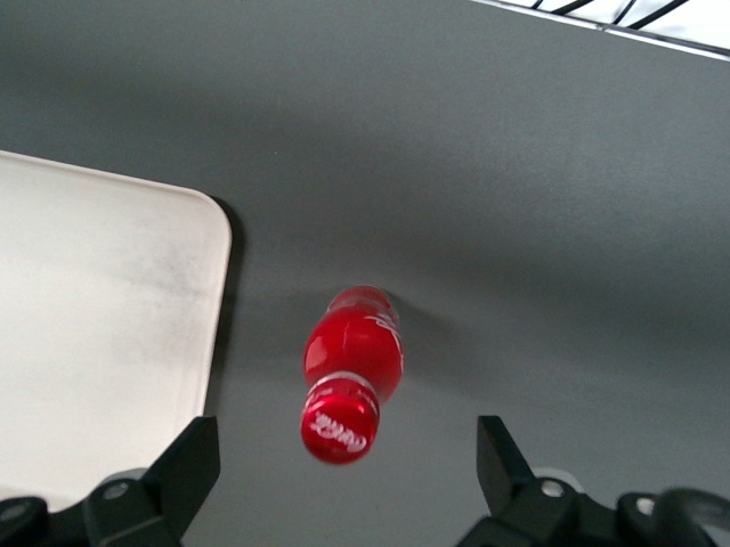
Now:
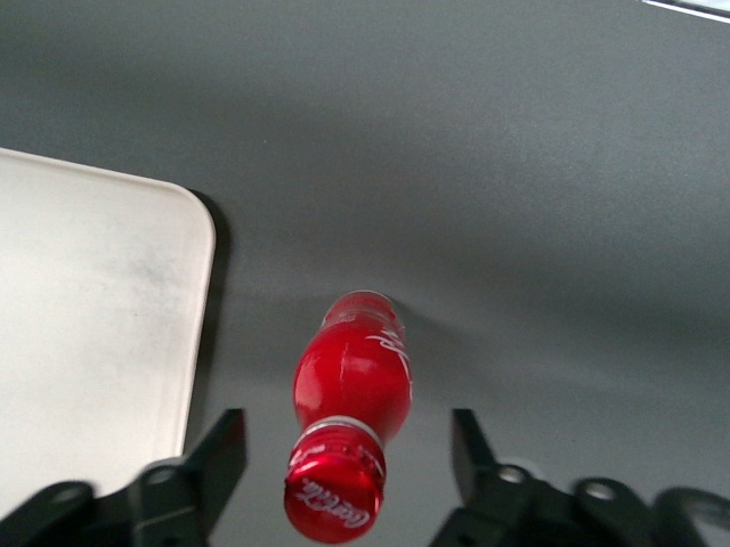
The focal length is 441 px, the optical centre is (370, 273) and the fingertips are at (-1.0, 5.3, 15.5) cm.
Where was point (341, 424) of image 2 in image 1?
[344, 377]
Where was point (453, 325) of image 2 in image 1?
[443, 315]
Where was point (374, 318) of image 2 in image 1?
[372, 305]
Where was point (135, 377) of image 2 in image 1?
[158, 362]
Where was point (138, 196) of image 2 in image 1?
[161, 201]
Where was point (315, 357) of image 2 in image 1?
[322, 333]
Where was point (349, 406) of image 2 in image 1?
[350, 365]
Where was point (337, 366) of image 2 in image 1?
[340, 338]
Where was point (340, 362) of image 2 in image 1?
[343, 335]
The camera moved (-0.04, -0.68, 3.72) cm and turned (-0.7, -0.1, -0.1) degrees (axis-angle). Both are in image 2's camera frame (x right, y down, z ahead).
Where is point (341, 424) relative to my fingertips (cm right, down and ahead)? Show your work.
Same point in image 1: (344, 377)
Lens distortion: small
Without the rotation = (344, 377) rotated by (0.7, 0.1, 0.1) degrees = (345, 371)
Parallax in y = 371 − 424 = -53 px
Pixels from centre = 371 − 273 = 98 px
Depth = (focal length × move down − pixels from centre × move ahead) ÷ parallax = (441 × (-0.68) − 98 × 3.72) ÷ (-53) = (-299.88 − 364.56) ÷ (-53) = -664.44 ÷ (-53) = 12.5 cm
Right of the camera = (x − centre x) × depth ÷ focal length = (341 − 370) × 12.5 ÷ 441 = -0.8 cm
Down from the camera = (y − centre y) × depth ÷ focal length = (424 − 273) × 12.5 ÷ 441 = 4.3 cm
Offset = (right, down, depth) − fingertips = (-0.8, 4.3, 12.5) − (-1.0, 5.3, 15.5) = (0.2, -1.0, -3.0) cm
Is that point where the fingertips would close? maybe
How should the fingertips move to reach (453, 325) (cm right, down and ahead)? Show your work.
Same point in image 1: (443, 315)
Lens distortion: small
Without the rotation = (443, 315) rotated by (0.7, 0.1, 0.1) degrees = (444, 310)
Parallax in y = 310 − 325 = -15 px
Pixels from centre = 310 − 273 = 37 px
Depth = (focal length × move down − pixels from centre × move ahead) ÷ parallax = (441 × (-0.68) − 37 × 3.72) ÷ (-15) = (-299.88 − 137.64) ÷ (-15) = -437.52 ÷ (-15) = 29.2 cm
Right of the camera = (x − centre x) × depth ÷ focal length = (453 − 370) × 29.2 ÷ 441 = 5.5 cm
Down from the camera = (y − centre y) × depth ÷ focal length = (325 − 273) × 29.2 ÷ 441 = 3.4 cm
Offset = (right, down, depth) − fingertips = (5.5, 3.4, 29.2) − (-1.0, 5.3, 15.5) = (6.5, -1.9, 13.7) cm
Is that point where the fingertips would close? no
